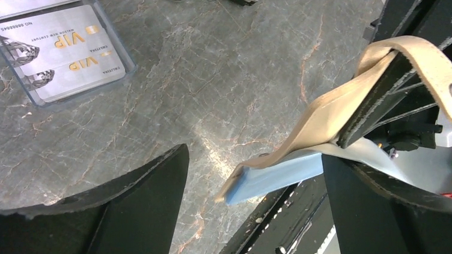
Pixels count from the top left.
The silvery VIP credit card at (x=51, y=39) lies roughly 26.4 centimeters from the fingertips.
